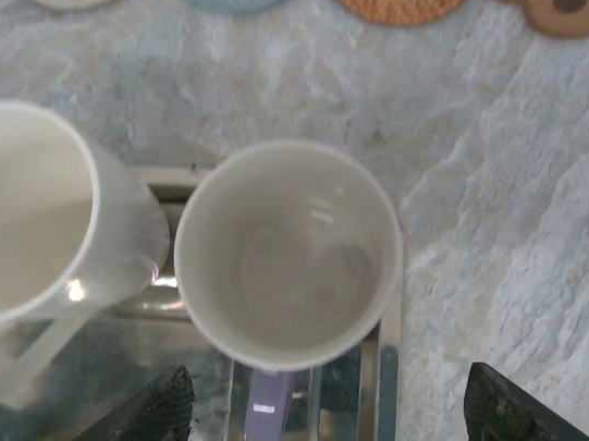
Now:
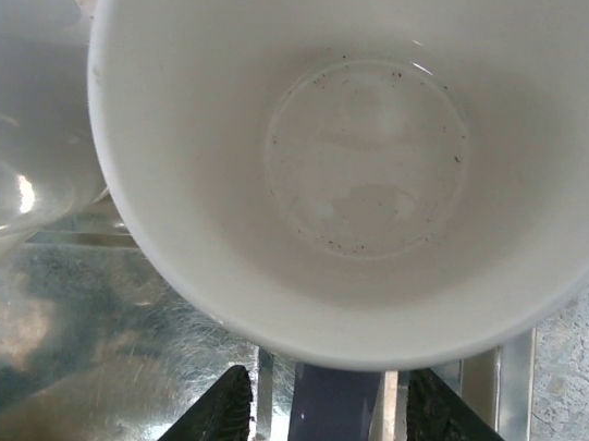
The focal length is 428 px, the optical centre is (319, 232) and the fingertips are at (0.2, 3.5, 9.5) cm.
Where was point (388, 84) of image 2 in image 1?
[316, 230]
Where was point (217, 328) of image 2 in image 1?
[207, 374]
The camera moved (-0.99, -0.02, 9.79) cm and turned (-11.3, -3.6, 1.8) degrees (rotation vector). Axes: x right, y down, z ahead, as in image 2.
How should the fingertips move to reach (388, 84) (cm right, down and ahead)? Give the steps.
In image 1: (316, 230)
Lens distortion: small
Without the rotation = (316, 230) rotated by (11.3, 3.6, -1.8) degrees = (342, 144)
Shift in y = 144 - 84 = 60 px
Pixels from centre = 144 - 232 = -88 px
Depth = (focal length · move down - pixels from centre · move ahead) / shift = (428 · (-0.02) - (-88) · 9.79) / 60 = (-8.56 - (-861.52)) / 60 = 852.96 / 60 = 14.2 cm
Right of the camera = (x - centre x) · depth / focal length = (388 - 319) · 14.2 / 428 = 2.3 cm
Down from the camera = (y - centre y) · depth / focal length = (84 - 232) · 14.2 / 428 = -4.9 cm
Offset = (right, down, depth) - fingertips = (2.3, -4.9, 14.2) - (0.2, 3.5, 9.5) = (2.1, -8.4, 4.7) cm
If I closed now, would that point be between the fingertips? no
